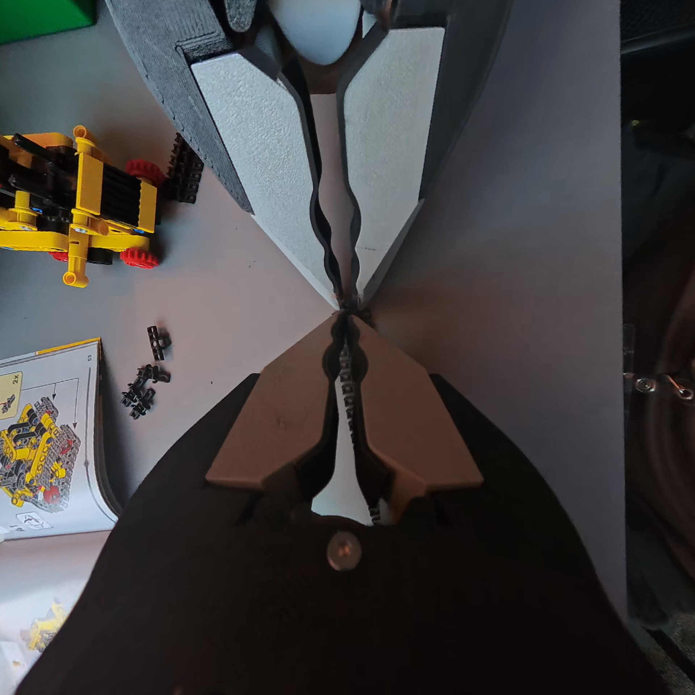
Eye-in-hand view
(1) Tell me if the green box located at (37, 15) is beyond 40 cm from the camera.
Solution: No.
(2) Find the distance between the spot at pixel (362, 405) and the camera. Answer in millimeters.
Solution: Looks like 87 mm.
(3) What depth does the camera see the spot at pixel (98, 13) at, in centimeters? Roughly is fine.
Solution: 18 cm.
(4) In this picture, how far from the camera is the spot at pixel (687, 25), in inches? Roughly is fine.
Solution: About 7 in from the camera.
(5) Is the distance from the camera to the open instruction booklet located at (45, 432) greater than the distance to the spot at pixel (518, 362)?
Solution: Yes.
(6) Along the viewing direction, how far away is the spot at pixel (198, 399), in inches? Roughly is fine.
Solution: Maybe 7 in.
